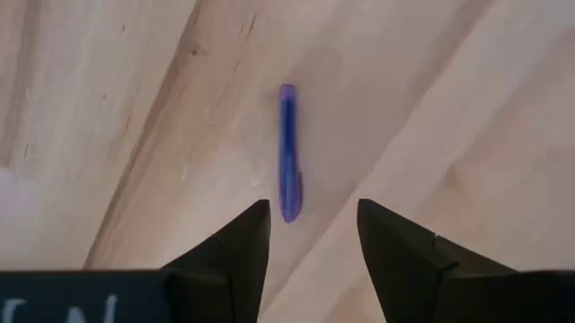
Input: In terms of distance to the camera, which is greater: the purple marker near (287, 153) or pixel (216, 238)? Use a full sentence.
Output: In terms of distance to the camera, between the purple marker near (287, 153) and pixel (216, 238) the larger belongs to the purple marker near (287, 153).
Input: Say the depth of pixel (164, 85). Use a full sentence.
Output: Relative to the camera, pixel (164, 85) sits at a depth of 17.0 cm.
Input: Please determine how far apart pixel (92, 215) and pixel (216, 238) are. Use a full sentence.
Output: Pixel (92, 215) and pixel (216, 238) sit about 17.1 cm from each other.
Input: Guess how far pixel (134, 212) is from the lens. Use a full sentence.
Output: The distance between the lens and pixel (134, 212) is 19.8 cm.
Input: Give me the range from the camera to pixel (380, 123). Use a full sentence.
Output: Seen from the camera, pixel (380, 123) lies at a depth of 18.1 cm.
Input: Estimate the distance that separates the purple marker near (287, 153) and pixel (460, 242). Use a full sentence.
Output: The Euclidean distance from the purple marker near (287, 153) to pixel (460, 242) measures 14.6 cm.
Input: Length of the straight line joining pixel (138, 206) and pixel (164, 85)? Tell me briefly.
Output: Straight-line distance, pixel (138, 206) to pixel (164, 85): 8.5 cm.
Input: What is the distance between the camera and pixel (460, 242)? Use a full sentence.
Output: The z-distance from the camera to pixel (460, 242) is 21.3 cm.
